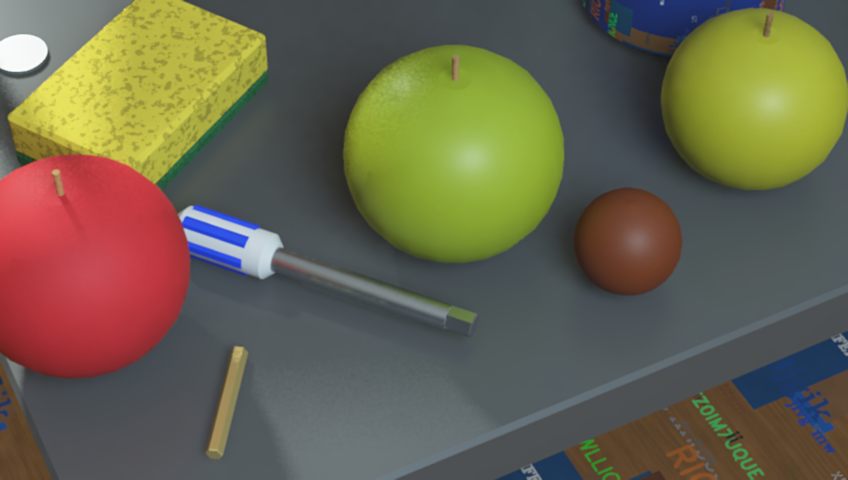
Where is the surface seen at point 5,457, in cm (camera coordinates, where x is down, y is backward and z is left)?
(17.9, -145.8, 34.5)

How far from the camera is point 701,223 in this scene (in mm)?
685

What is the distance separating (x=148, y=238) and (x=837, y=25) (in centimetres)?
33.2

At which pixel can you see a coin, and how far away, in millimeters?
[22, 54], 746 millimeters

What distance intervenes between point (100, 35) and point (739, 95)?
0.258 meters

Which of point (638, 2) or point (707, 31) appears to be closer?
point (707, 31)

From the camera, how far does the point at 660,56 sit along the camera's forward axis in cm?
75.0

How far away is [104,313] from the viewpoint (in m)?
0.587

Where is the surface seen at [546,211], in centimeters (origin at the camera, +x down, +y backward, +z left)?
(-1.1, -65.2, -4.5)

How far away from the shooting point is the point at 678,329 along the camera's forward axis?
649mm

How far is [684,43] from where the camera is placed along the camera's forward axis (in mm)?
678

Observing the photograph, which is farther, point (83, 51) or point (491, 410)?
point (83, 51)

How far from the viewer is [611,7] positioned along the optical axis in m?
0.740

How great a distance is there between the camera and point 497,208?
625 millimetres

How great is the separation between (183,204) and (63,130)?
0.054 metres

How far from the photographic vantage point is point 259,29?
2.496ft

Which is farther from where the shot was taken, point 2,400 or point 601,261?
point 2,400

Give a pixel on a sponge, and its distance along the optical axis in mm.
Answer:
(145, 90), 696 mm

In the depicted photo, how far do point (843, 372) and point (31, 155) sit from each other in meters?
0.983
